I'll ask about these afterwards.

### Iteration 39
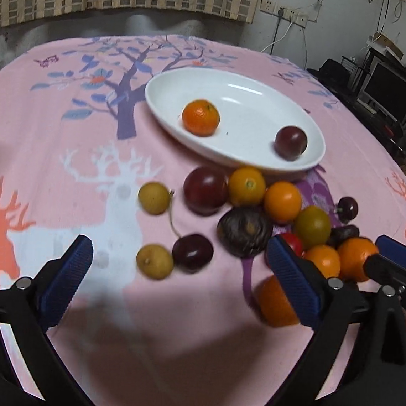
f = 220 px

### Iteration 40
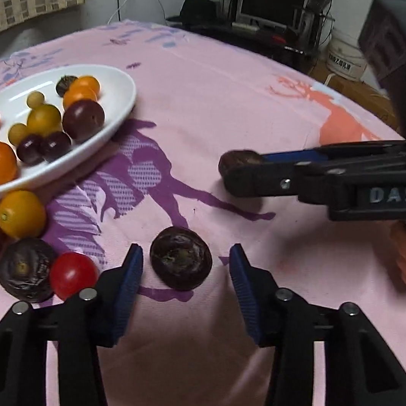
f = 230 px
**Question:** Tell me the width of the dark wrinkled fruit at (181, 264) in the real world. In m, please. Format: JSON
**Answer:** {"value_m": 0.038}

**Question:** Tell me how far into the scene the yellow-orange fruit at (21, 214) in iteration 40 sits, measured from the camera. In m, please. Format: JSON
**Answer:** {"value_m": 0.128}

